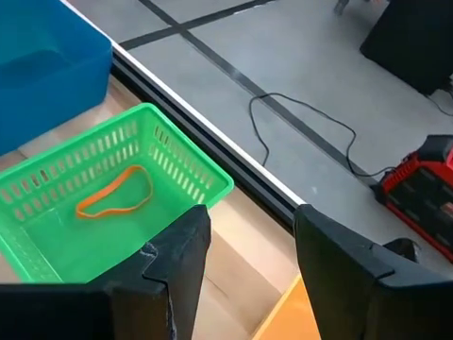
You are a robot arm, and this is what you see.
- What's the offset between my fingertips and the green basket @ (59, 246), per axis of my own frame? Report lengths in cm.
- left: 14.3 cm, down: 8.8 cm, forward: 10.7 cm
- What's the offset between my fingertips and the blue basket @ (19, 56), per axis of my own frame? Report lengths in cm.
- left: 24.5 cm, up: 5.2 cm, forward: 26.9 cm
